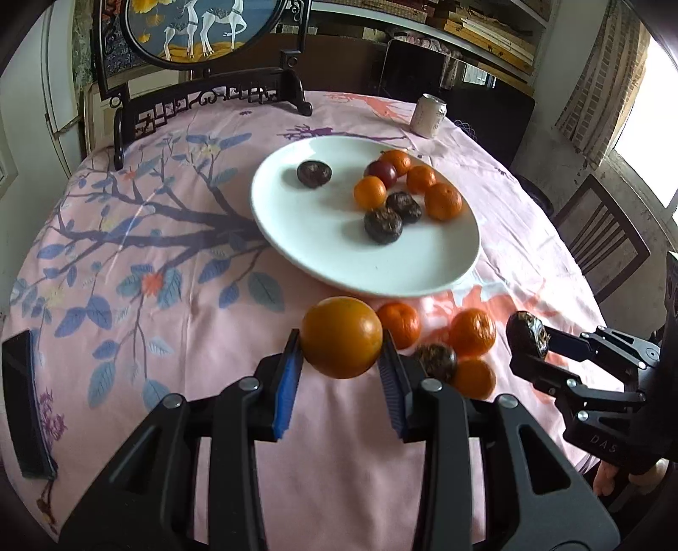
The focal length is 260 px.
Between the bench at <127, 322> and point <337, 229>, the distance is 22.1 cm.
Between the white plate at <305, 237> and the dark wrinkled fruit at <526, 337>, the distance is 20.5 cm.
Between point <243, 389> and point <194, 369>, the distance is 12.6 cm.
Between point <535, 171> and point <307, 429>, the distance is 174.6 cm.
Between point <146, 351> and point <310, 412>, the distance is 13.7 cm.
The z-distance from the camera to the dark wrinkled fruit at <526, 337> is 13.6 cm.
